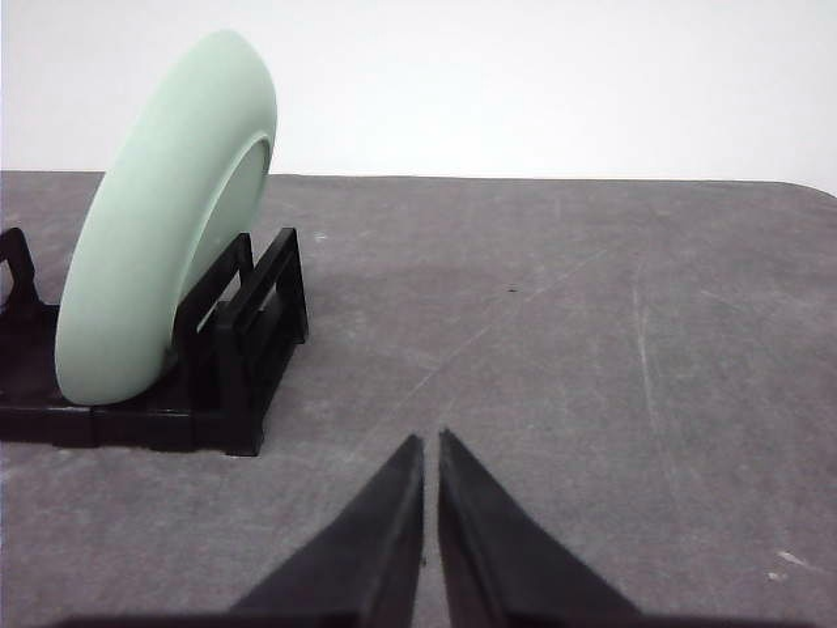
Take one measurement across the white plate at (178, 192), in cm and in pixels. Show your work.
Actual span ≈ 17.1 cm
Opposite edges: (63, 393), (259, 61)
Apparent span = sqrt((259 - 63)^2 + (393 - 61)^2) = 386 px
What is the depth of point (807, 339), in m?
0.404
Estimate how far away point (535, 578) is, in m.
0.073
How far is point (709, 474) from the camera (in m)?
0.295
